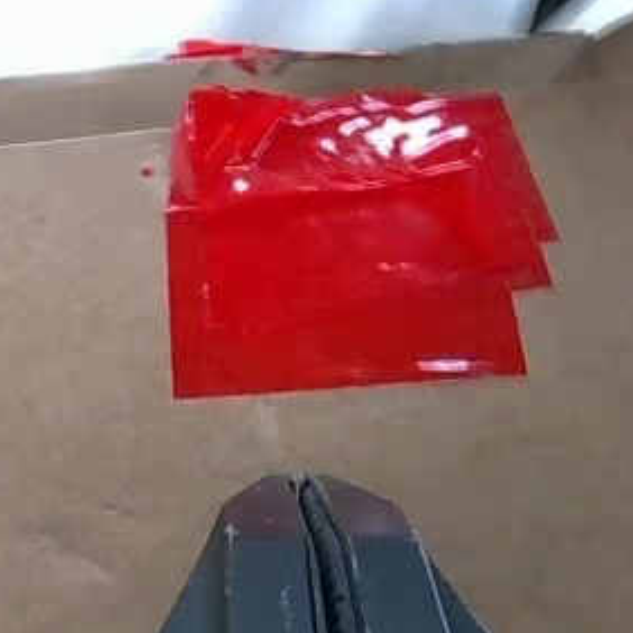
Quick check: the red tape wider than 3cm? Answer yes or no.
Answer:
Yes
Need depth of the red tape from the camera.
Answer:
The depth is 12.0cm.
